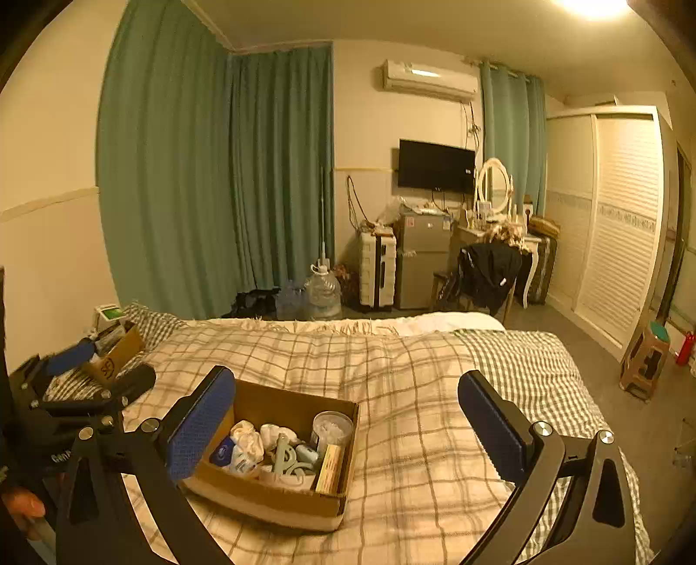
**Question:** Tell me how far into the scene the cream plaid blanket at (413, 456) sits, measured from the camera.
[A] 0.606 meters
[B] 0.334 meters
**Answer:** [B]

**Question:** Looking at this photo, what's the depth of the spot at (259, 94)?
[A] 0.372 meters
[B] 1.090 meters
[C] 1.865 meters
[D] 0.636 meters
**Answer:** [C]

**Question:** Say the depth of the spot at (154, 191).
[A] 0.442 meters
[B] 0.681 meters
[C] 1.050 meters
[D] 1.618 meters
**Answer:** [C]

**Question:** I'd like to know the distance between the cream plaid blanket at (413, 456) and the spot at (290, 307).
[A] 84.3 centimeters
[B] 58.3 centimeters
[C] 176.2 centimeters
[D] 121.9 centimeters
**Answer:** [C]

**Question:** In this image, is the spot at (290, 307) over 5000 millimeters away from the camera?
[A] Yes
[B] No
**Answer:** [B]

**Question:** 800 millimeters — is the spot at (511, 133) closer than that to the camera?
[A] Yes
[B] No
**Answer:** [B]

